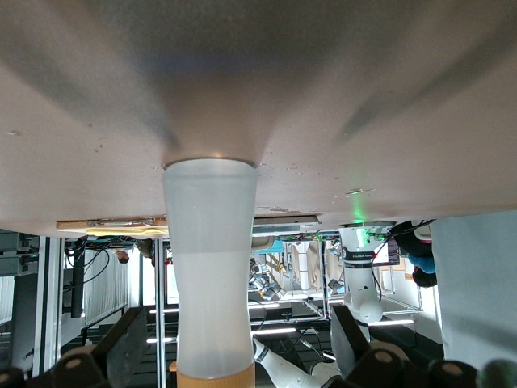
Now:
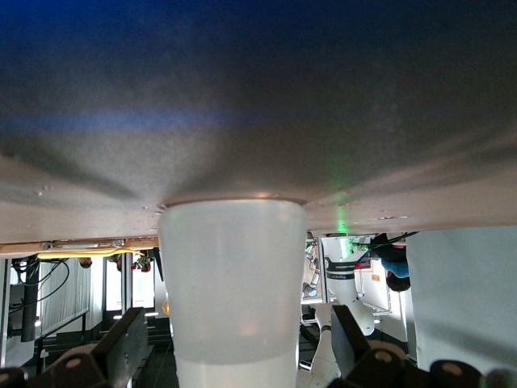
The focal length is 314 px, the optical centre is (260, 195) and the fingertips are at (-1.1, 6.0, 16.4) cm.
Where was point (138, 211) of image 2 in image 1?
[151, 172]
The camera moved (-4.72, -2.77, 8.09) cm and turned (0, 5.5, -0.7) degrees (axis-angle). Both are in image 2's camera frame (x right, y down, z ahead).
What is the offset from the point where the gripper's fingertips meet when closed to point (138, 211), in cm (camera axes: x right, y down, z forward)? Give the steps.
In image 1: (151, 172)
Lens distortion: small
With the camera's turn undone = (151, 172) rotated by (0, -5.5, 0.7) degrees = (116, 170)
Parallax in y = 170 - 211 = -41 px
Pixels from centre = 170 - 195 = -25 px
Depth = (focal length * move down - pixels from centre * move ahead) / parallax = (314 * (-2.77) - (-25) * 8.09) / (-41) = (-869.78 - (-202.25)) / (-41) = -667.53 / (-41) = 16.3 cm
Right of the camera = (x - centre x) * depth / focal length = (138 - 260) * 16.3 / 314 = -6.3 cm
Down from the camera = (y - centre y) * depth / focal length = (211 - 195) * 16.3 / 314 = 0.8 cm
From the fingertips = (right, down, depth) - fingertips = (-6.3, 0.8, 16.3) - (-1.1, 6.0, 16.4) = (-5.2, -5.2, -0.1) cm
Between the fingers? no
